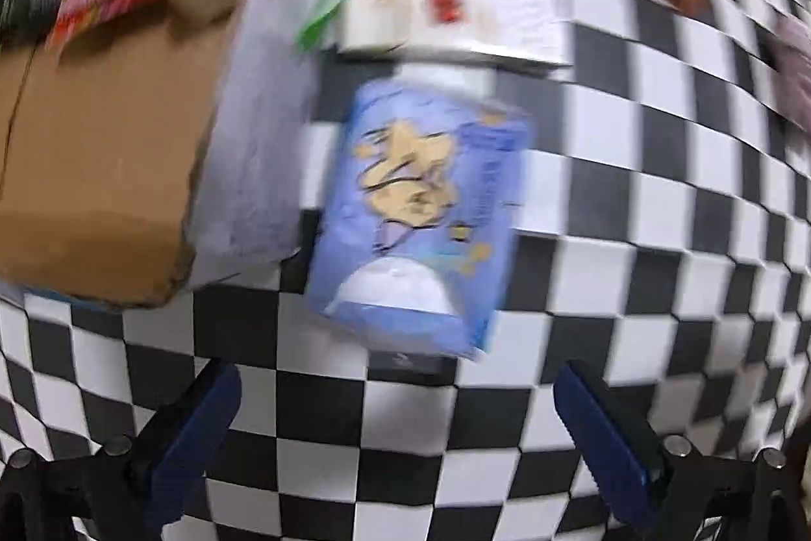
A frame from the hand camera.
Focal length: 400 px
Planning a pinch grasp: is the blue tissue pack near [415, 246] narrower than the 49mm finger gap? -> No
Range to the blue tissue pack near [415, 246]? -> Roughly 146mm from the viewpoint.
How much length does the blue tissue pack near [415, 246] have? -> Roughly 101mm.
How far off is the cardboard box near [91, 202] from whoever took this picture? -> Around 158mm.
